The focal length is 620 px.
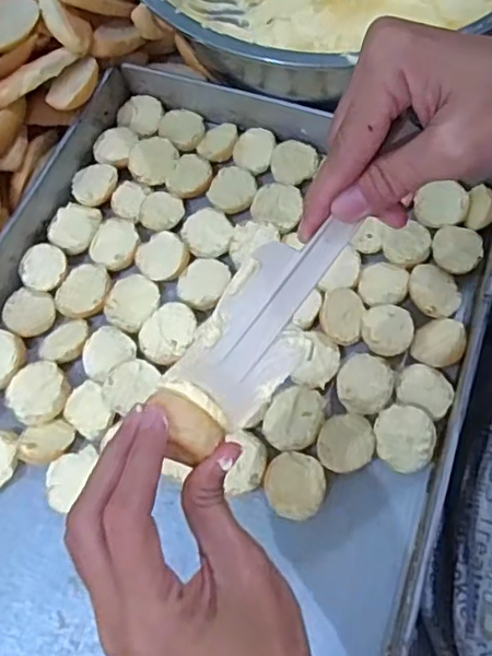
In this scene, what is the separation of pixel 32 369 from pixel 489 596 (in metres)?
0.343

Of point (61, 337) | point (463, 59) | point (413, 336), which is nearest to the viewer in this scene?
point (463, 59)

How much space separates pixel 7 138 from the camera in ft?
1.658

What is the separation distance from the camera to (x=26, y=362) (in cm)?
50.8

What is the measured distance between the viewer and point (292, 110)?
495mm

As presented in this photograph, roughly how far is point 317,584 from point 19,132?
411mm

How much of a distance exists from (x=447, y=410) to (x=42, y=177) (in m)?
0.365

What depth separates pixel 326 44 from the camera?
52.0 centimetres

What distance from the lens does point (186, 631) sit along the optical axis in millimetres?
273

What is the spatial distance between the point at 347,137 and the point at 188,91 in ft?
1.092

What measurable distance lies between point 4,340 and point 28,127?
18.3 centimetres

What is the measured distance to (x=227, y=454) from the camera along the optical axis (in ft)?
0.992

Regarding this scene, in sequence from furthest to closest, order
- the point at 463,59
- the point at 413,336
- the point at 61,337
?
the point at 61,337 → the point at 413,336 → the point at 463,59

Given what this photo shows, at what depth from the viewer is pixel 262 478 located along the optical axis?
45.4 centimetres

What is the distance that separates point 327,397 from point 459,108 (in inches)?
10.91

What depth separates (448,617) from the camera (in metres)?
0.460

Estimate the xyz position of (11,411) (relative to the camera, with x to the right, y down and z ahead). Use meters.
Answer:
(-0.168, 0.052, 0.498)

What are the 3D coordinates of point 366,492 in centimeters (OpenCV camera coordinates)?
(8.4, 10.4, 44.9)

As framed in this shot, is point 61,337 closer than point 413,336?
No

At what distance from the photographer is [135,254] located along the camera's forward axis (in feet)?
1.708

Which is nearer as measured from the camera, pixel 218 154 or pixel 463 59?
pixel 463 59

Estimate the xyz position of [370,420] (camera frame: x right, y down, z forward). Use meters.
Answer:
(0.090, 0.059, 0.457)
